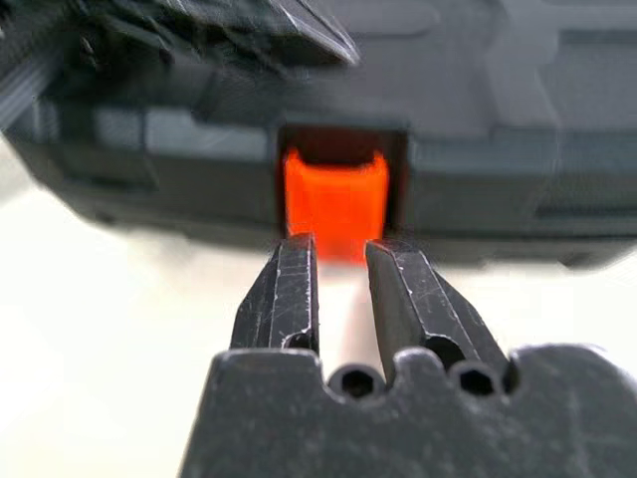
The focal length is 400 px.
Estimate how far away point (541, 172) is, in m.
0.105
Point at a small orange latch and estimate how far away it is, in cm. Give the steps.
Location: (336, 203)
Edge pixels: (286, 204), (385, 208)
Apparent size = sqrt((385 - 286)^2 + (208 - 204)^2) = 99 px
Real size ≈ 3.0 cm
Distance from the camera = focal length * real size / apparent size = 400 * 3.0 / 99 = 12.1 cm
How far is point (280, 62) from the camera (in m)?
0.123
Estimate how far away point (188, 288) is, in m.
0.165
